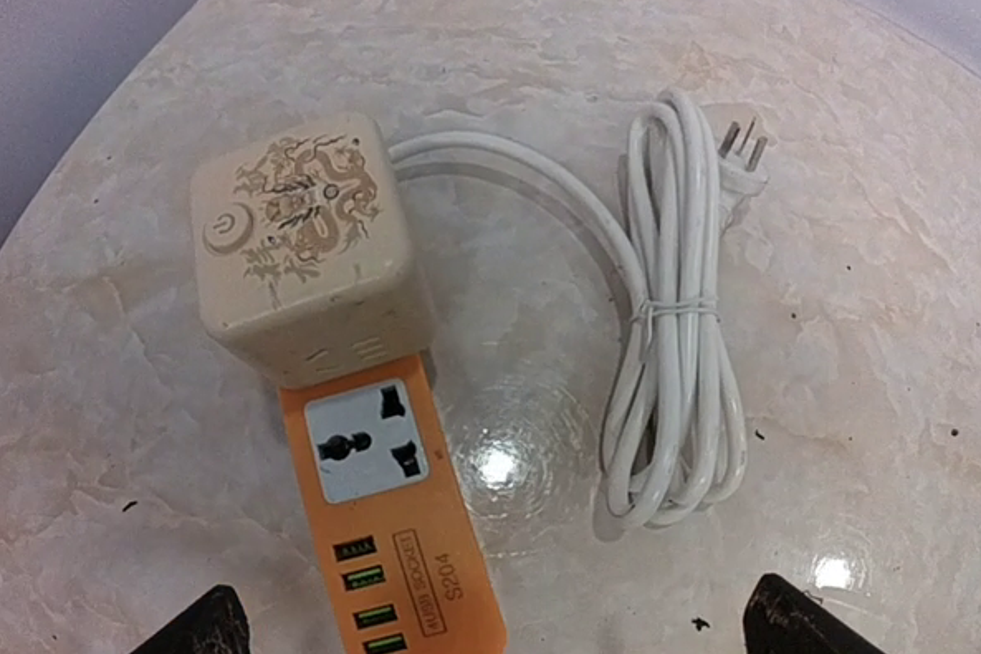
**pos of the orange power strip relative to cam, x right, y down, z forward, in m**
(-0.022, 0.081, 0.160)

**Measured from the gripper fingertips, where does the beige cube socket sit? Use m and the camera axes x right, y down, z forward, and give x, y, z.**
(-0.043, -0.064, 0.038)

